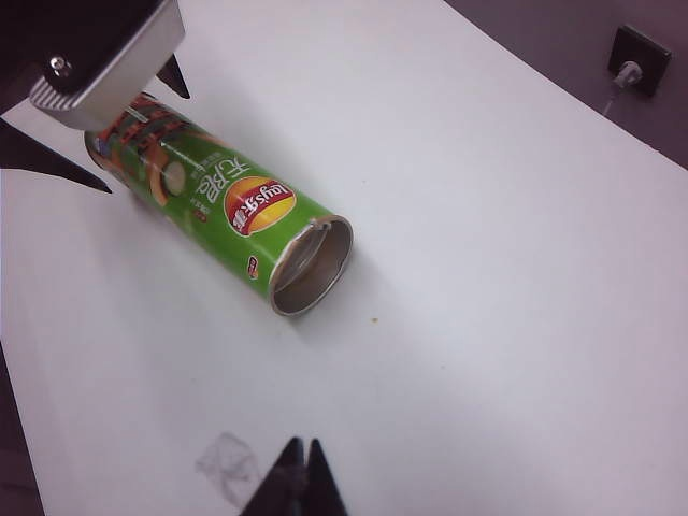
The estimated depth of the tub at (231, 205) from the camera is 0.288 m.
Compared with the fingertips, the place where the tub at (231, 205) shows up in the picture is higher.
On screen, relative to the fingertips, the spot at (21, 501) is lower.
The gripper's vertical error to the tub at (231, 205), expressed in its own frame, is 0.043 m down.
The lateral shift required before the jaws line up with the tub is 0.065 m left.
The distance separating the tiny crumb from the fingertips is 0.212 m.
